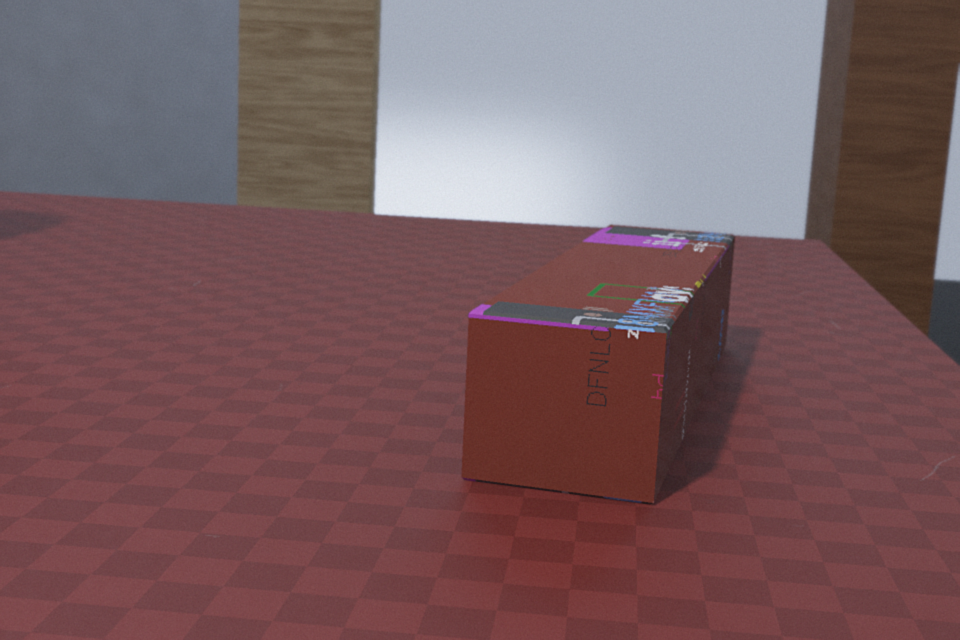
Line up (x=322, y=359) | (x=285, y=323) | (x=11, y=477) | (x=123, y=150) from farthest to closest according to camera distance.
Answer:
(x=123, y=150) → (x=285, y=323) → (x=322, y=359) → (x=11, y=477)

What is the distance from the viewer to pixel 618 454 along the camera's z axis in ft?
0.981

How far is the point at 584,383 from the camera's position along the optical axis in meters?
0.298

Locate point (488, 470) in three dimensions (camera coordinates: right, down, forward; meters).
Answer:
(0.002, 0.035, 0.308)

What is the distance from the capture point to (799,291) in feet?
1.972

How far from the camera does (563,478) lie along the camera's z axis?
11.95 inches

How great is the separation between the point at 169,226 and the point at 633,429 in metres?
0.472

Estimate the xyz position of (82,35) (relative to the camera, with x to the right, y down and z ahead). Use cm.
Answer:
(-118.3, -84.6, 389.3)

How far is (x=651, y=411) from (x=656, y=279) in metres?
0.071

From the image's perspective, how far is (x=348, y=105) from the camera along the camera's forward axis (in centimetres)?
307.9

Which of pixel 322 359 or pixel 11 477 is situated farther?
pixel 322 359

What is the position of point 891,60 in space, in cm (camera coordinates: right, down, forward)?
(63.3, -39.9, 201.1)

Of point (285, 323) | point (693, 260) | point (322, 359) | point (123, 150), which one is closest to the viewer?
point (693, 260)

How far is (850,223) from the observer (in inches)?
81.30

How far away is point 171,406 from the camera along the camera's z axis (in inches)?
14.26

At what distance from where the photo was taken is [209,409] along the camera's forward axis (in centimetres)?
36.1

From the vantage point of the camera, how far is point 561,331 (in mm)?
297

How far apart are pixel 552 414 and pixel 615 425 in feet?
0.048

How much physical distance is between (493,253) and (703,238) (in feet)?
0.771

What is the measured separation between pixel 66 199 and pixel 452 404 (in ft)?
1.675

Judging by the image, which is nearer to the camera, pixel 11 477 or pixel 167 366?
pixel 11 477

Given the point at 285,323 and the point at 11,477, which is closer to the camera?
the point at 11,477
